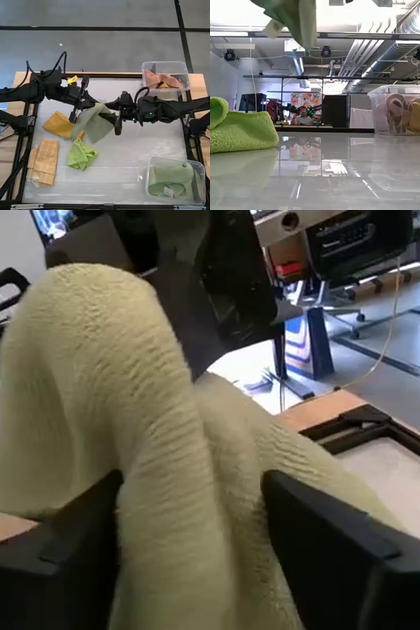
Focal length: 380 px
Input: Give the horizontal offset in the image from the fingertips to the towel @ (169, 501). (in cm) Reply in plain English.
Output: The horizontal offset in the image from the tool tip to the towel @ (169, 501) is 0.9 centimeters to the left.
